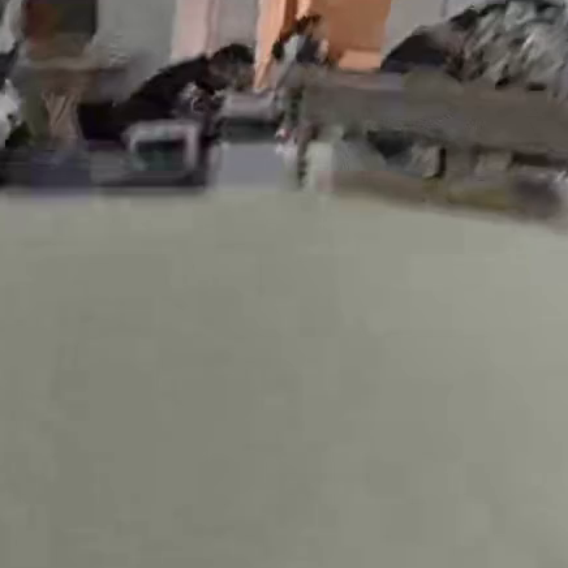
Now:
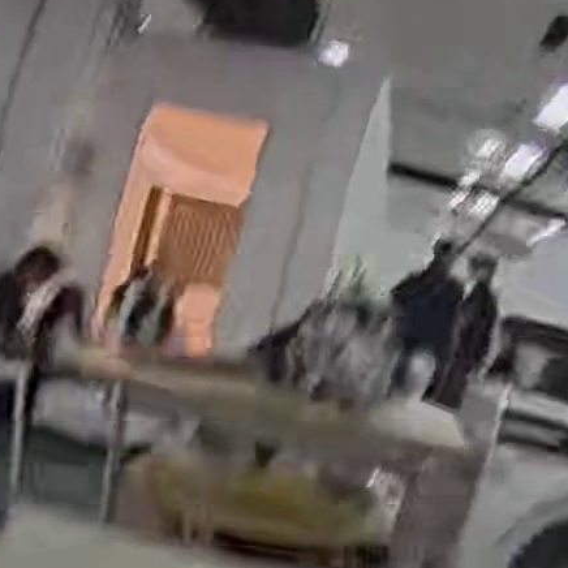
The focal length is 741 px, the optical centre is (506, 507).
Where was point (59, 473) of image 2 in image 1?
hidden
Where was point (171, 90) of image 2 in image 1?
out of view
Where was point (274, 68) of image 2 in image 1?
out of view
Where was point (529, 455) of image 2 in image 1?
out of view
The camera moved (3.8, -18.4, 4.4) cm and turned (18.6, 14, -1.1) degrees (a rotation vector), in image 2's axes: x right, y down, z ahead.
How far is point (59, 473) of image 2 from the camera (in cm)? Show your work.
In image 1: hidden, so can't triangulate
Depth ≈ 312.6 cm
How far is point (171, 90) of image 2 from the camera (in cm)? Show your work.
In image 1: out of view, so can't triangulate
Depth ≈ 543.3 cm
